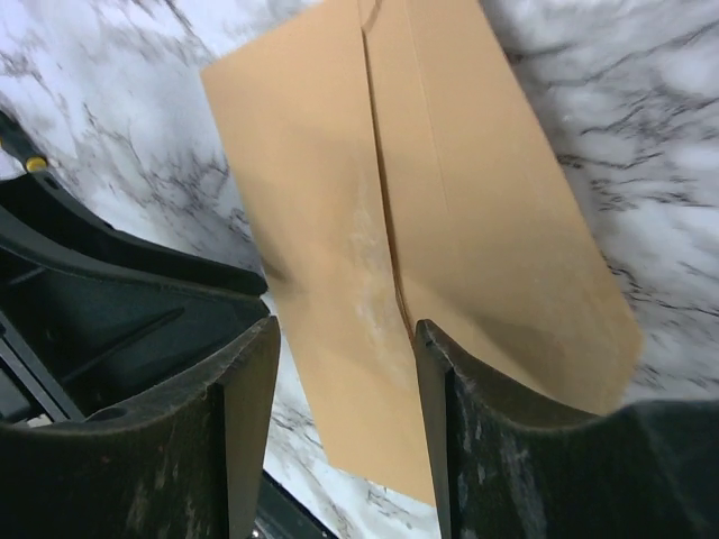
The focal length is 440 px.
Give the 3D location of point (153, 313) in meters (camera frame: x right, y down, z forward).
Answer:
(-0.086, 0.017, 0.180)

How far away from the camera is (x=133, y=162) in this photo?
0.907 feet

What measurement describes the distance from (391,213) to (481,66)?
0.06m

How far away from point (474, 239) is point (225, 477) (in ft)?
0.33

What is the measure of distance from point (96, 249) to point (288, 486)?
0.690ft

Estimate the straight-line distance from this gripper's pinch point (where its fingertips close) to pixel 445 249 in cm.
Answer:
4.4

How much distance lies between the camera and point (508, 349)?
15.2 cm

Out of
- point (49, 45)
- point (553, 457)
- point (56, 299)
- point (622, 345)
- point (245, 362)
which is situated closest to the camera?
point (553, 457)

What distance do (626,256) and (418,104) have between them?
77 mm

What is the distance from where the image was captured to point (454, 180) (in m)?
0.14

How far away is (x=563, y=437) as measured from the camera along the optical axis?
4.3 centimetres

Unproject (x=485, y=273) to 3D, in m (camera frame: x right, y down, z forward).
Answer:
(0.041, 0.000, 0.147)

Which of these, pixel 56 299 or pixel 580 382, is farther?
pixel 56 299

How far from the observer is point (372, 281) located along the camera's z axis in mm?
181

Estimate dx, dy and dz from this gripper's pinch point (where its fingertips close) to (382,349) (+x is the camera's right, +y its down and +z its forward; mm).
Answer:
(14, 14, 44)

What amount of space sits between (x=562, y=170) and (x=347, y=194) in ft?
0.26

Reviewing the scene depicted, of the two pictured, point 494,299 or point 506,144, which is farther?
point 494,299

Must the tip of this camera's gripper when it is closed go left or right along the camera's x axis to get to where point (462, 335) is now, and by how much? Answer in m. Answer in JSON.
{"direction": "right", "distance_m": 0.042}

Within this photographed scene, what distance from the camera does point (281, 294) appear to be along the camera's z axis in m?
0.23

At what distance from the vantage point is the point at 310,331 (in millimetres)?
222

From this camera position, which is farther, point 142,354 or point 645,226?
point 142,354

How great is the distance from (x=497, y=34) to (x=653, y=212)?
0.210ft

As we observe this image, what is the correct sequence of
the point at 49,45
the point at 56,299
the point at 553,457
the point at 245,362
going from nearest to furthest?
the point at 553,457 → the point at 245,362 → the point at 56,299 → the point at 49,45

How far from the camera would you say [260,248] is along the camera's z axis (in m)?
0.22

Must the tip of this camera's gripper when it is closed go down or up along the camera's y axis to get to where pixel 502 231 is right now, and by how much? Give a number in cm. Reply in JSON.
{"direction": "up", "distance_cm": 3.2}

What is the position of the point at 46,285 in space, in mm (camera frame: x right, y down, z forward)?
(-121, 5, 166)

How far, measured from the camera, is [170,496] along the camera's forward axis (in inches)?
2.68
